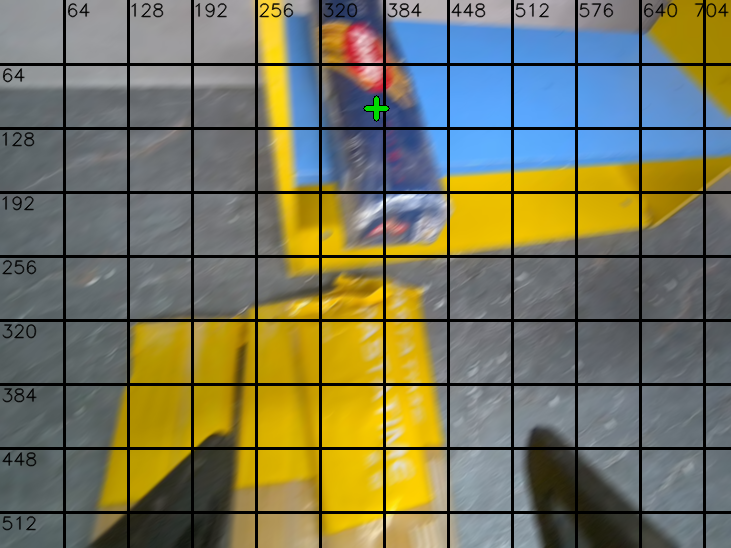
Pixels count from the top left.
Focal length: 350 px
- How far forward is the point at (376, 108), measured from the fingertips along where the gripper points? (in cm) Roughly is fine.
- about 19 cm
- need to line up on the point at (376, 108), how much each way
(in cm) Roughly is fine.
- left by 0 cm, up by 6 cm
